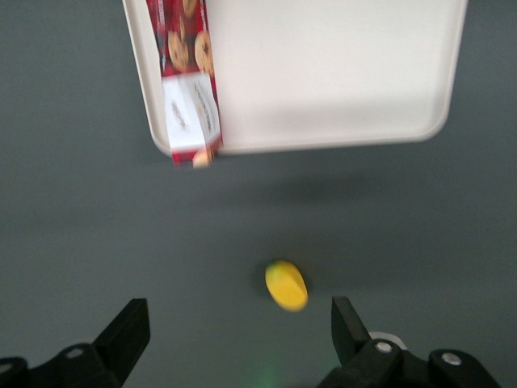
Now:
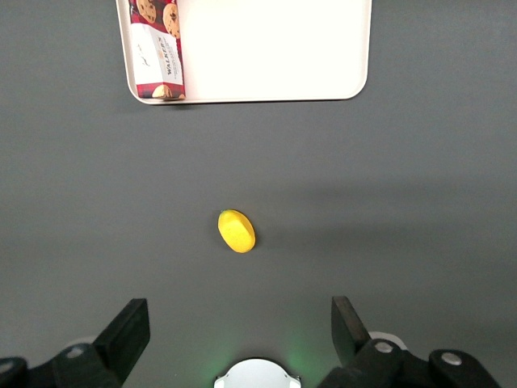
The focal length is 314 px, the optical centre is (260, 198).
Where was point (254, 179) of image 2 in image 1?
[306, 230]
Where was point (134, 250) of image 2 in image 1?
[169, 306]
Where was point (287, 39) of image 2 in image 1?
[353, 72]
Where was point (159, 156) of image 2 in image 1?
[193, 211]
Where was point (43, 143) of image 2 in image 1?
[51, 204]
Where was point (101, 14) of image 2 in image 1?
[110, 49]
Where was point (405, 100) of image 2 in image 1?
[489, 138]
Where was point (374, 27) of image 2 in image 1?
[463, 54]
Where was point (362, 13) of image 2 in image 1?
[450, 37]
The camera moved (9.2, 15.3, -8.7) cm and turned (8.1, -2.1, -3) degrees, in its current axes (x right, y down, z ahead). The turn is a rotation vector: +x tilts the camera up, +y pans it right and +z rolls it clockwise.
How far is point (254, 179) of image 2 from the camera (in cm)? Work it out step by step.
In image 1: (306, 230)
Lens distortion: small
Without the rotation = (306, 230) rotated by (-8.1, 2.1, 3) degrees = (316, 279)
Parallax in y = 279 - 179 = 100 px
Pixels from centre = 279 - 198 = 81 px
Depth = (focal length * move down - pixels from centre * move ahead) / parallax = (314 * 15.3 - 81 * (-8.7)) / 100 = (4804.2 - (-704.7)) / 100 = 5508.9 / 100 = 55.1 cm
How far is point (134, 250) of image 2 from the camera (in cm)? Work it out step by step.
In image 1: (169, 306)
Lens distortion: small
Without the rotation = (169, 306) rotated by (-8.1, 2.1, 3) degrees = (169, 352)
Parallax in y = 352 - 250 = 102 px
Pixels from centre = 352 - 198 = 154 px
Depth = (focal length * move down - pixels from centre * move ahead) / parallax = (314 * 15.3 - 154 * (-8.7)) / 102 = (4804.2 - (-1339.8)) / 102 = 6144 / 102 = 60.2 cm
